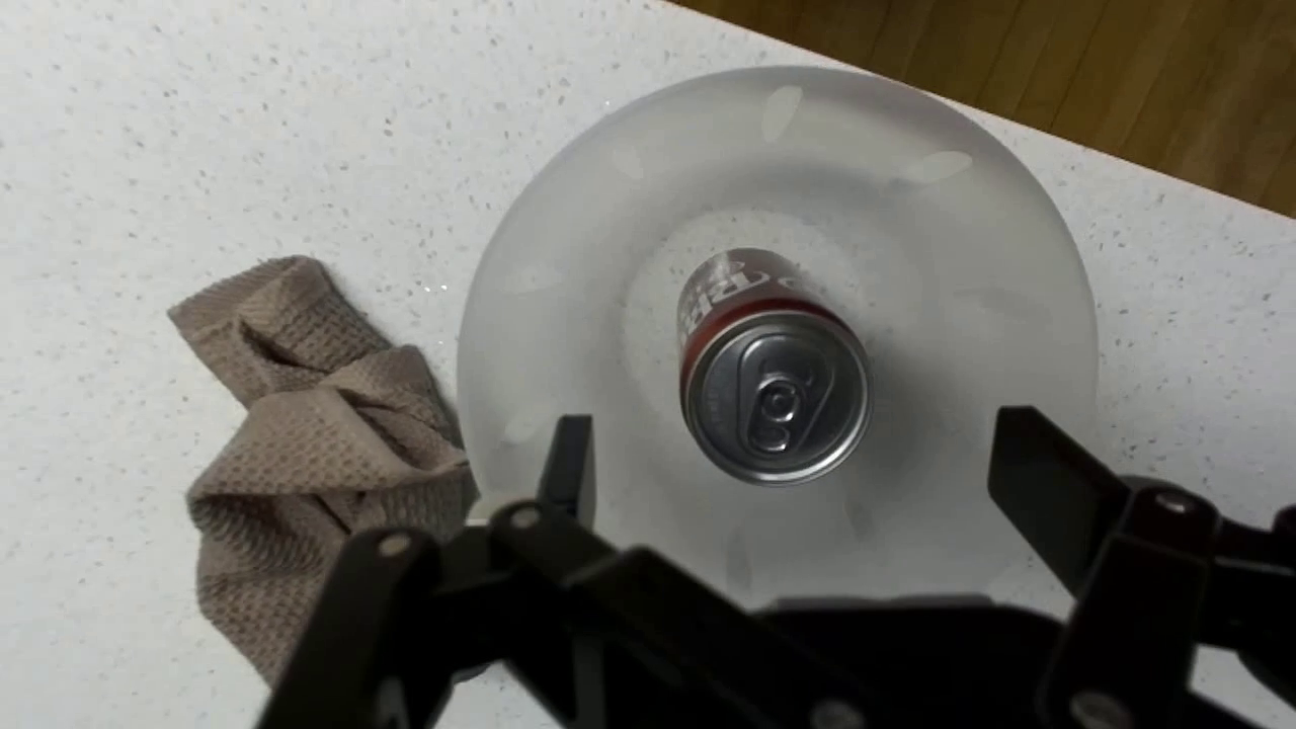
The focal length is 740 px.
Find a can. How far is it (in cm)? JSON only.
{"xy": [776, 398], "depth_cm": 21.5}
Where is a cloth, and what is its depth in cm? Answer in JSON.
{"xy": [339, 464], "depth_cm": 26.7}
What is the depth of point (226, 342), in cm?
32.4
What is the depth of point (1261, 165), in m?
1.080
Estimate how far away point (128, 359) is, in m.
0.333
